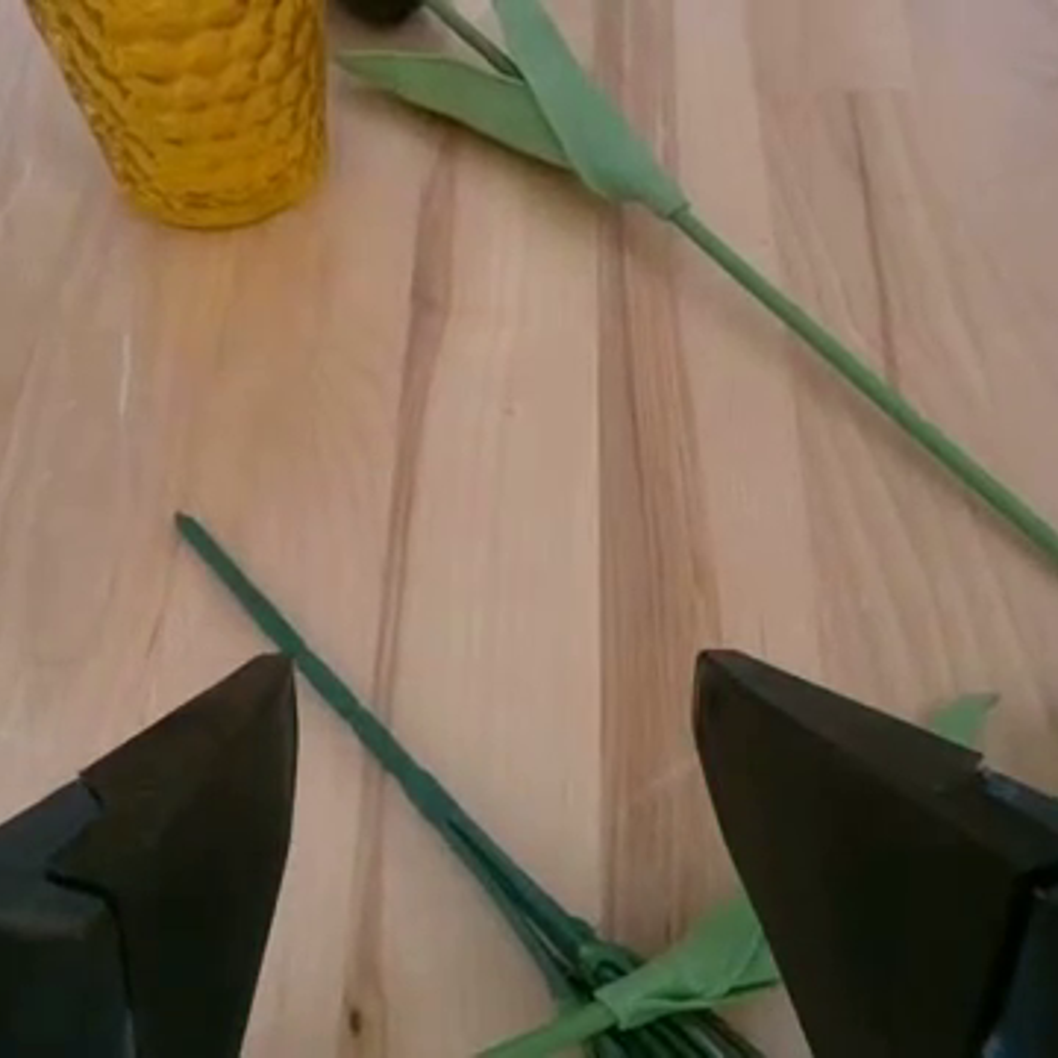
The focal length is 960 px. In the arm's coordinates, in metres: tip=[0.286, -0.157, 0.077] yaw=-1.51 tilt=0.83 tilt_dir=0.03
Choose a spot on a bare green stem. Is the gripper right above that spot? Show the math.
Bare green stem: at (421, 786)
Spot straight below the gripper: (439, 837)
Gap right in the picture ≈ -0.002 m
Gap up in the picture ≈ 0.010 m
Picture right, in the arm's axes = (cos(yaw), sin(yaw)) = (cos(-1.51), sin(-1.51)) = (0.061, -0.998)
Picture up, in the arm's axes = (-sin(yaw), cos(yaw)) = (0.998, 0.061)
Move = gap right × picture right + gap up × picture up = -0.002 × (0.061, -0.998) + 0.010 × (0.998, 0.061) = (0.010, 0.003) m
New position = tip + move = (0.286, -0.157) + (0.010, 0.003) = (0.296, -0.154) m
Length of the move = √(0.010² + 0.003²) = 0.010 m
Lined up (within 0.02 m)? 0.010 < 0.02, so yes
